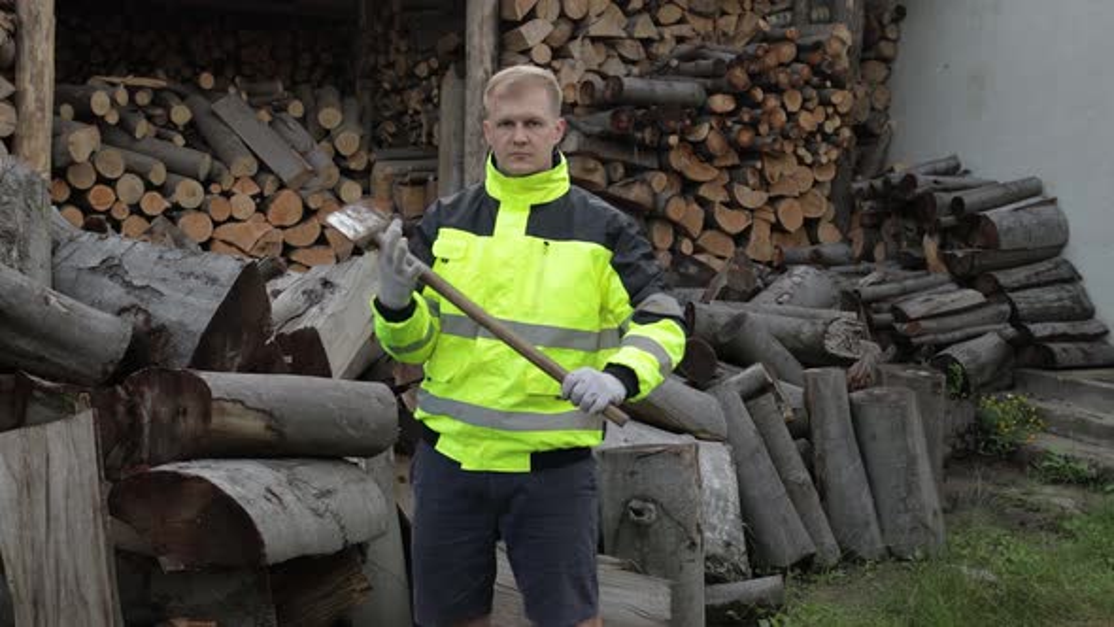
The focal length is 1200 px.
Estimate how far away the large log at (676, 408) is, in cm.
470.7
